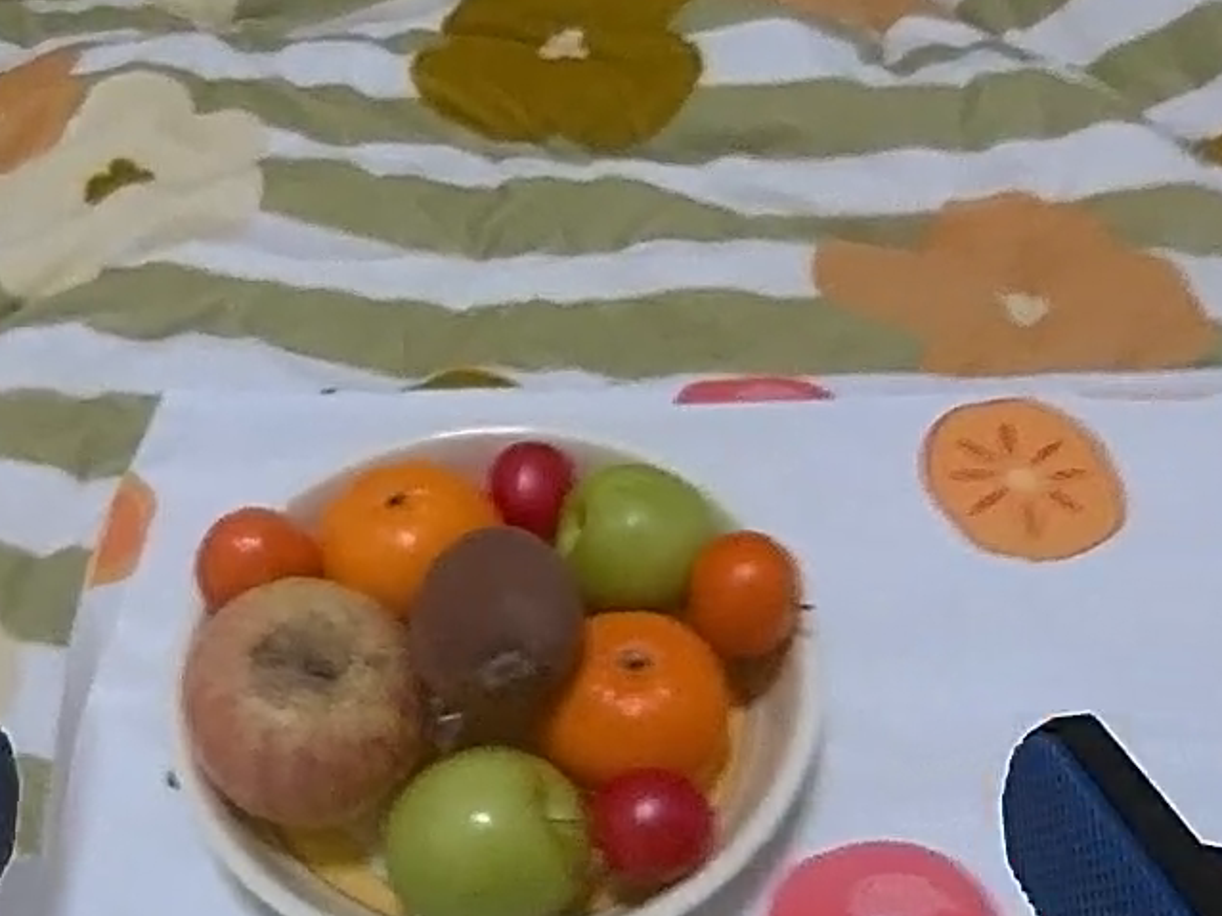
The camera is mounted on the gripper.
Q1. Compare the true physical dimensions of the blotchy apple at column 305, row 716 and the small red fruit at column 654, row 828. Which is smaller?
A1. The small red fruit.

Q2. Pick the blotchy apple as your reference: is the small red fruit at column 654, row 828 to the left or to the right in the frame?
A2. Right.

